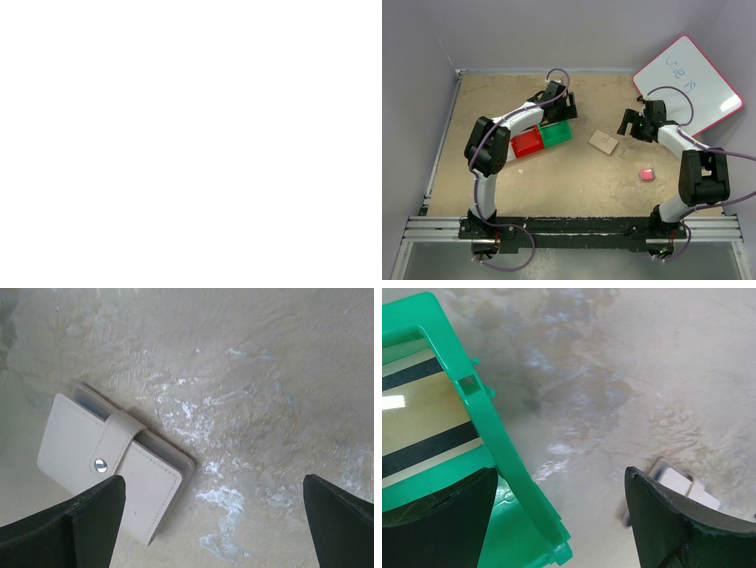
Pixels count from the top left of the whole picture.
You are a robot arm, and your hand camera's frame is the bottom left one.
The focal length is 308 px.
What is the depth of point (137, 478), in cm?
20.2
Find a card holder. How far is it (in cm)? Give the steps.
Location: (81, 444)
Opposite edges: (49, 418), (173, 506)
Size in the image = sqrt((173 - 49)^2 + (506 - 418)^2) = 152 px
Real size ≈ 10.7 cm
Depth = focal length * real size / size in the image = 308 * 10.7 / 152 = 21.7 cm
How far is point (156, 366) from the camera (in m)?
0.194
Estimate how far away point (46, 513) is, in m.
0.095
